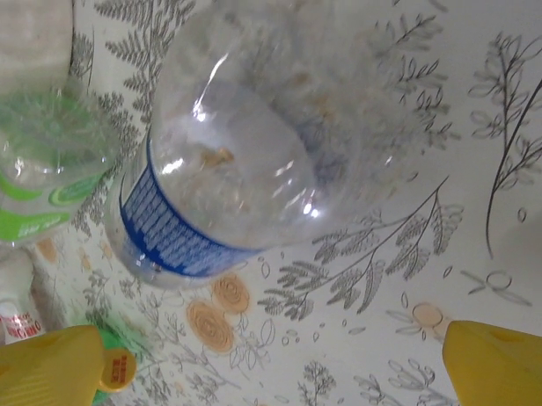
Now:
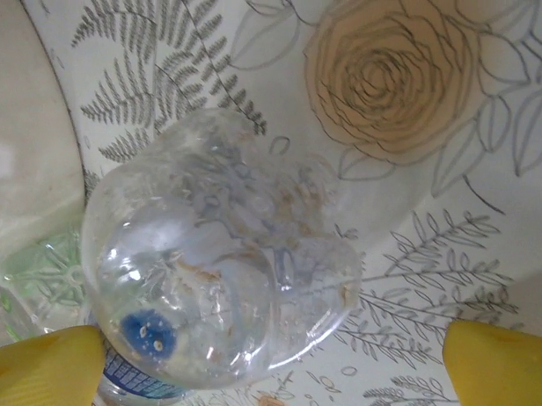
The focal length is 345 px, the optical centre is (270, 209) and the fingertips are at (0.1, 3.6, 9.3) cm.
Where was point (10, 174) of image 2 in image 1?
[4, 0]
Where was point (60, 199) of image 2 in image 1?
[45, 55]
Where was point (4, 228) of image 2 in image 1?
out of view
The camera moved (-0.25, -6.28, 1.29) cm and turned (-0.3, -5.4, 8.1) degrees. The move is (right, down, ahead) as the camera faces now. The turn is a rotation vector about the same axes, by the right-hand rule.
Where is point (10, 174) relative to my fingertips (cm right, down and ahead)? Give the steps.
Same point in image 1: (4, 0)
Lens distortion: small
With the camera's turn undone = (4, 0) rotated by (0.3, 5.4, -8.1) degrees = (27, 47)
Parallax in y = 47 - 174 = -127 px
Pixels from centre = 47 - 209 = -162 px
Depth = (focal length * move down - pixels from centre * move ahead) / parallax = (345 * (-6.28) - (-162) * 1.29) / (-127) = (-2166.6 - (-208.98)) / (-127) = -1957.62 / (-127) = 15.4 cm
Right of the camera ~ -11.8 cm
Down from the camera ~ -1.6 cm
Offset = (right, down, depth) - fingertips = (-11.8, -1.6, 15.4) - (0.1, 3.6, 9.3) = (-11.9, -5.2, 6.1) cm
If I closed now, would that point be between the fingertips? no
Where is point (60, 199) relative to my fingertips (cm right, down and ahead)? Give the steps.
Same point in image 1: (45, 55)
Lens distortion: small
With the camera's turn undone = (45, 55) rotated by (0.3, 5.4, -8.1) degrees = (70, 91)
Parallax in y = 91 - 199 = -108 px
Pixels from centre = 91 - 209 = -118 px
Depth = (focal length * move down - pixels from centre * move ahead) / parallax = (345 * (-6.28) - (-118) * 1.29) / (-108) = (-2166.6 - (-152.22)) / (-108) = -2014.38 / (-108) = 18.7 cm
Right of the camera = (x - centre x) * depth / focal length = (60 - 270) * 18.7 / 345 = -11.4 cm
Down from the camera = (y - centre y) * depth / focal length = (199 - 209) * 18.7 / 345 = -0.5 cm
Offset = (right, down, depth) - fingertips = (-11.4, -0.5, 18.7) - (0.1, 3.6, 9.3) = (-11.5, -4.1, 9.4) cm
If I closed now, would that point be between the fingertips? no
